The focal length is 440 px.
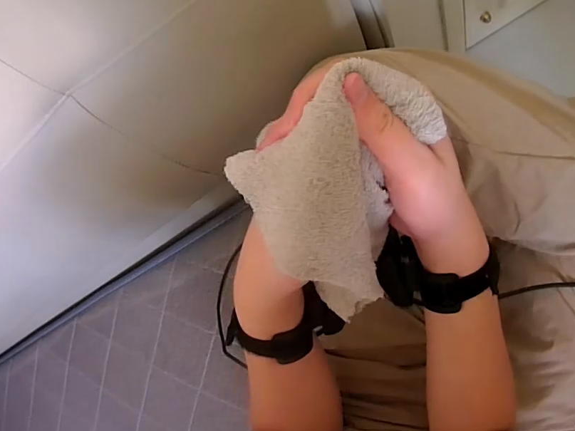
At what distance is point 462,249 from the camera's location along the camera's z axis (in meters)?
0.262

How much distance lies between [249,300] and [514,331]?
0.319 m

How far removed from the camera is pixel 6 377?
0.844 meters

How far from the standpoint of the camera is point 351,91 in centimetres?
20.2

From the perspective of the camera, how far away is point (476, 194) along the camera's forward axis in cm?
37.1

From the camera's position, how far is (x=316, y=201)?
0.679ft

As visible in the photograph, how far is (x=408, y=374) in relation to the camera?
432mm

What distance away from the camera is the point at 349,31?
446 mm

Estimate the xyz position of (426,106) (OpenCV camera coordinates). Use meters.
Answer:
(0.071, -0.054, 0.209)

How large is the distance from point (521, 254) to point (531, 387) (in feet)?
0.492

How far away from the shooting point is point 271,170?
22.1 centimetres

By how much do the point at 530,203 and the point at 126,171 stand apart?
41.5 cm

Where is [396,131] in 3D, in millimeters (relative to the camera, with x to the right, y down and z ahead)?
(55, -42, 214)

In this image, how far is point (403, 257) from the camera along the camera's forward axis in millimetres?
320

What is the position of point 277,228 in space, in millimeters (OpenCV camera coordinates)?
(-5, 6, 222)
